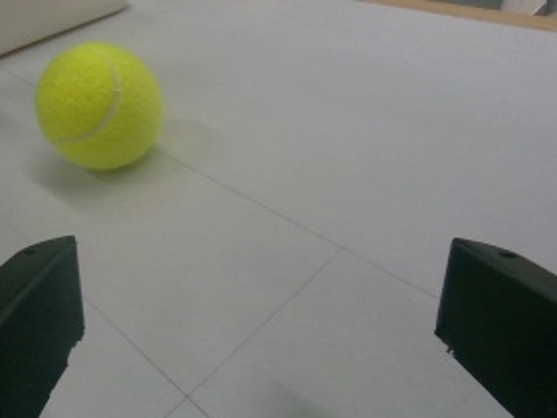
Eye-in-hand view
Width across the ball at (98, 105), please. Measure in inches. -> 2.5 inches.
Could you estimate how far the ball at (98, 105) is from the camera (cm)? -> 20.7 centimeters.
